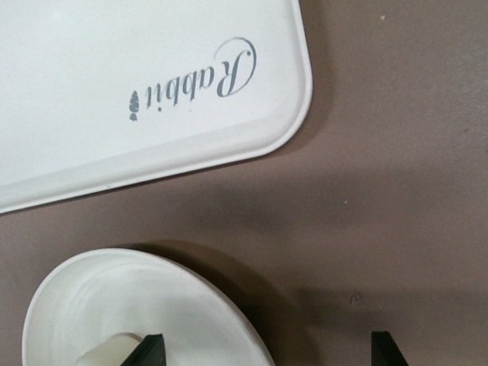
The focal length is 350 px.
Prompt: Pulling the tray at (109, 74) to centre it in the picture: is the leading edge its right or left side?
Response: right

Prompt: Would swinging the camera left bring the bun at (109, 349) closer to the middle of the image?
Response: yes

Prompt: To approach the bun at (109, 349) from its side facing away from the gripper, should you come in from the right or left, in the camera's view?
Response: left

